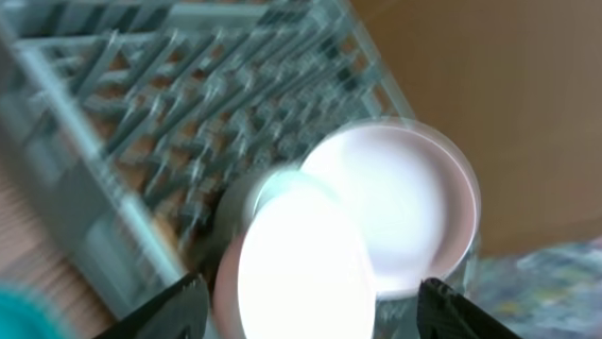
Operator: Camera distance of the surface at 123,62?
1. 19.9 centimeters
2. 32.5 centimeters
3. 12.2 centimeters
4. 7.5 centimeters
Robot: 2
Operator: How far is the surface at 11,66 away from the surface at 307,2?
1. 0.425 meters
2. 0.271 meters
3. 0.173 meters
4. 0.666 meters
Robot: 1
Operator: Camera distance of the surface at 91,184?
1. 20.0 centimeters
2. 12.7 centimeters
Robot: 1
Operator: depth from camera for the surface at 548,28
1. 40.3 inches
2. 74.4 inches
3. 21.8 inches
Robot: 3
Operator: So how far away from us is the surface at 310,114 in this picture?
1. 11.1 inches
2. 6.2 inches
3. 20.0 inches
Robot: 3
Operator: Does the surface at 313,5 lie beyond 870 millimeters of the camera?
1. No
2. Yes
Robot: 1
